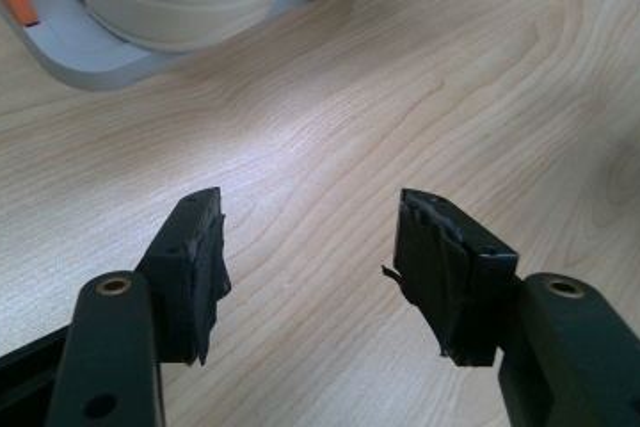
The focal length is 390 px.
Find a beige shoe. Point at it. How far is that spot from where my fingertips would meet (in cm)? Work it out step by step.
Where the fingertips would meet: at (306, 220), depth ≈ 11.2 cm
Beige shoe: at (168, 25), depth ≈ 15.0 cm
Forward = object depth − fingertip depth = 15.0 − 11.2 = 3.8 cm
Right of the fingertips ≈ -5.0 cm
Down from the fingertips ≈ -7.5 cm
Total distance = √(forward² + right² + down²) = √(3.8² + (-5.0)² + (-7.5)²) = 9.8 cm
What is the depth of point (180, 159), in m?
0.164
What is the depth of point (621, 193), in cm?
26.2
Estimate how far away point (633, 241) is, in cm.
24.9
